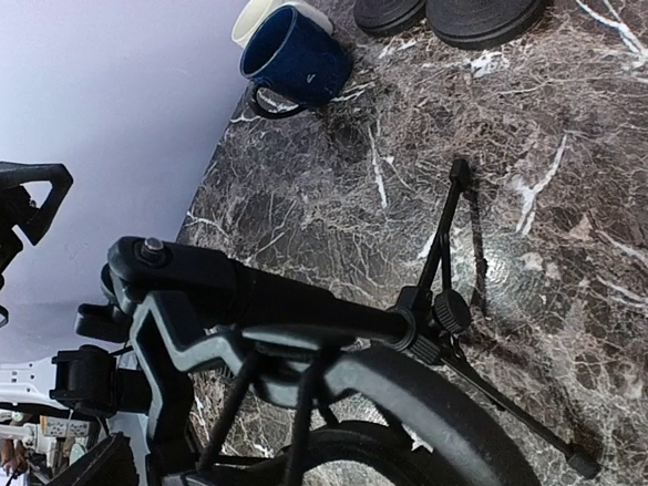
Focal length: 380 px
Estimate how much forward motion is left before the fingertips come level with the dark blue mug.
Estimated 30.7cm.
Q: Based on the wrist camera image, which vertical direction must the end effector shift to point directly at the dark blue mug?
The answer is up.
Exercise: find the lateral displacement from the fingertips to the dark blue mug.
Something like 0.6cm to the right.
